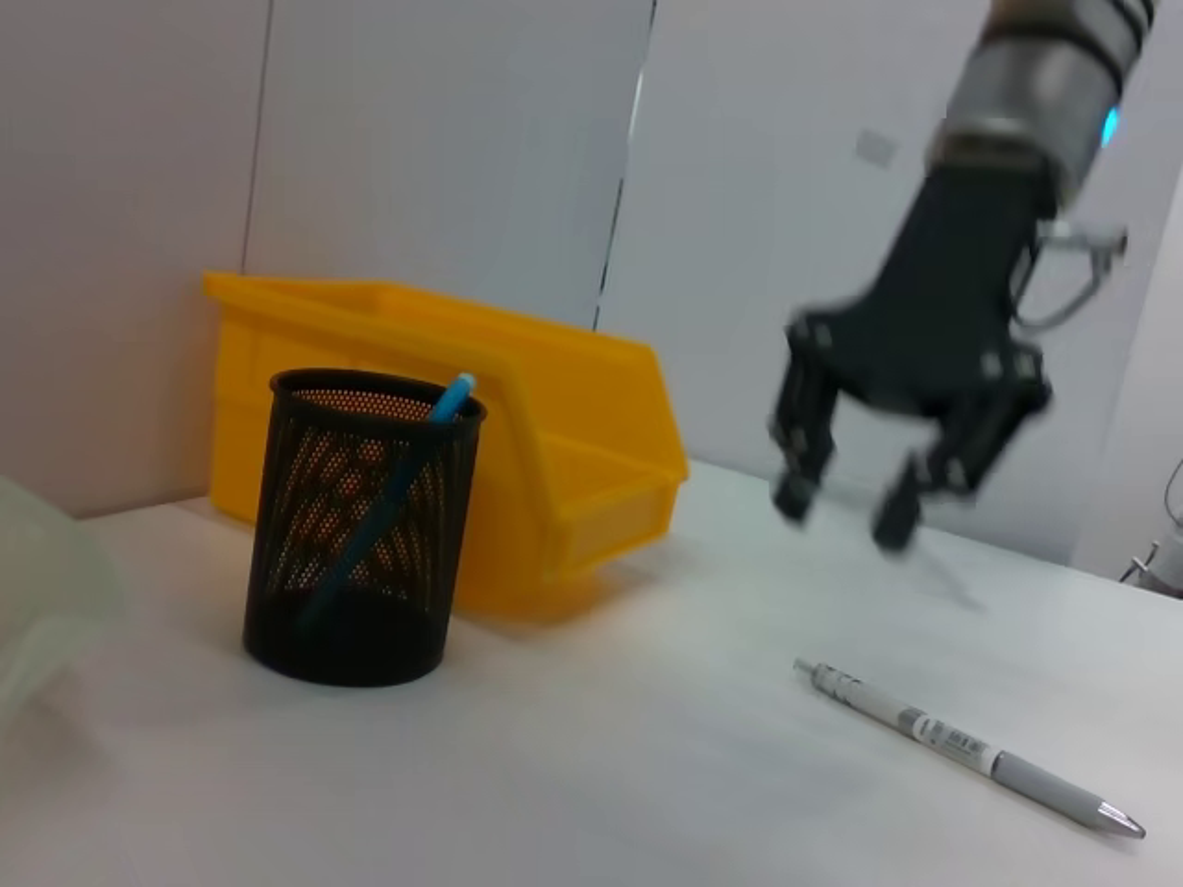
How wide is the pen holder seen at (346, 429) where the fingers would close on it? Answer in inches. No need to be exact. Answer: I'd put it at 3 inches.
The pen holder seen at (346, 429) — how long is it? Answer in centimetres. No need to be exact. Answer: I make the pen holder seen at (346, 429) about 13 centimetres.
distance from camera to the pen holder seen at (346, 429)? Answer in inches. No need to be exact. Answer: 16 inches.
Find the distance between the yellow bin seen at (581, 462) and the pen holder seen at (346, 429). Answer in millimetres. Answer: ~222 millimetres
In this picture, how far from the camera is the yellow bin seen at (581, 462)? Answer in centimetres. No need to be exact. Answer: The depth is 60 centimetres.
